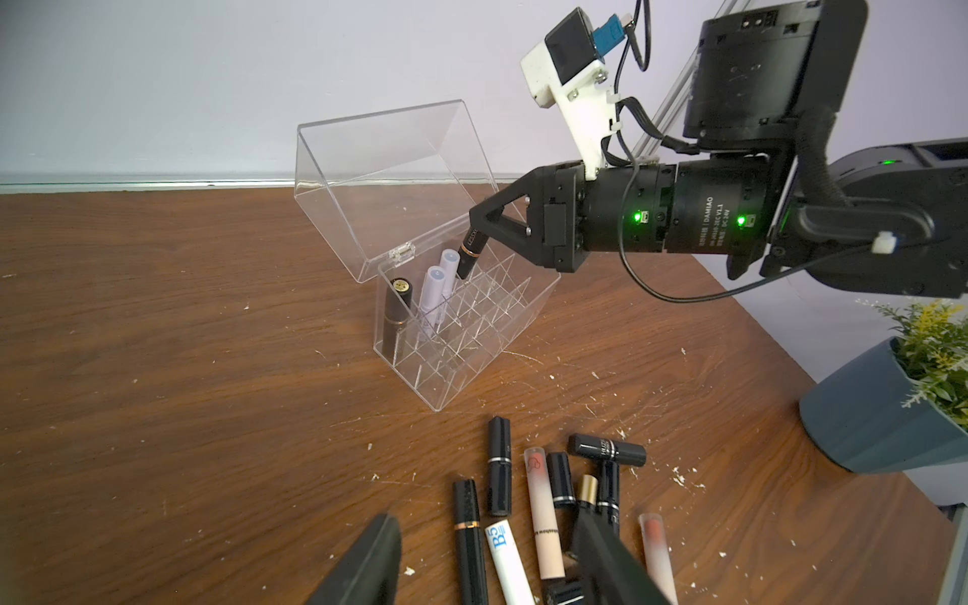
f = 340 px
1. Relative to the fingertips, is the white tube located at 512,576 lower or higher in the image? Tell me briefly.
In the image, the white tube located at 512,576 appears lower than the fingertips.
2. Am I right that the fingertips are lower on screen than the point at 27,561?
No.
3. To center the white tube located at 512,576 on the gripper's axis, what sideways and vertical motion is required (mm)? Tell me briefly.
It's 20 millimetres right and 165 millimetres down.
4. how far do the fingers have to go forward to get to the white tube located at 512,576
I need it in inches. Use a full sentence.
The white tube located at 512,576 lies ahead of the gripper tips, along the gripper axis, by 3.1 inches.
